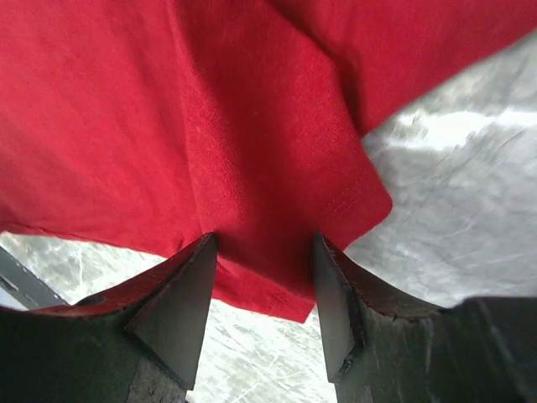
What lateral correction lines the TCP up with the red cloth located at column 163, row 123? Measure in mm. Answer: 55 mm to the left
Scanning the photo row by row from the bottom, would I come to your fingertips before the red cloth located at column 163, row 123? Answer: yes
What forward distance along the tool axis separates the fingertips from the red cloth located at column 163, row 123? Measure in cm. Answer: 6.1 cm
